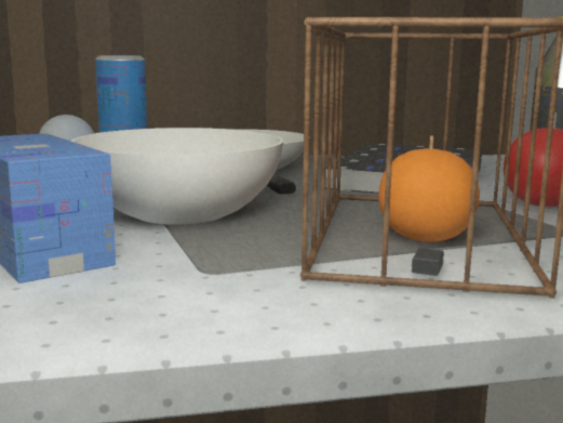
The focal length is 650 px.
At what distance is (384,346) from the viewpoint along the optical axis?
31.8 cm

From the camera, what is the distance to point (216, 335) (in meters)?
0.327

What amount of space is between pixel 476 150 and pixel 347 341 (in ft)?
0.436

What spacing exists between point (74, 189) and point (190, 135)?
0.244 m

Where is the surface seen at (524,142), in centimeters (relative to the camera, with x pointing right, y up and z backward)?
(22.6, 6.4, -59.9)

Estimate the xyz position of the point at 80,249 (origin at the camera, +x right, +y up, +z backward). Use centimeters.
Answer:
(-12.9, -2.4, -41.6)

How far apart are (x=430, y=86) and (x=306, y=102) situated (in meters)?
0.893

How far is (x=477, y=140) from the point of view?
0.363 metres

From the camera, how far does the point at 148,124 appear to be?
1123 mm

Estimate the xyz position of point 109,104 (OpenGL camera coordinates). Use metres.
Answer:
(-0.186, 0.116, -0.700)

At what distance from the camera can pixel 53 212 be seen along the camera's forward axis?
40.1 cm

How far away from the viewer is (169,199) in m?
0.489

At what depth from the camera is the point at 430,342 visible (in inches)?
12.73

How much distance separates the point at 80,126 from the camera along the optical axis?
2.478ft

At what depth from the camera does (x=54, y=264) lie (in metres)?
0.408
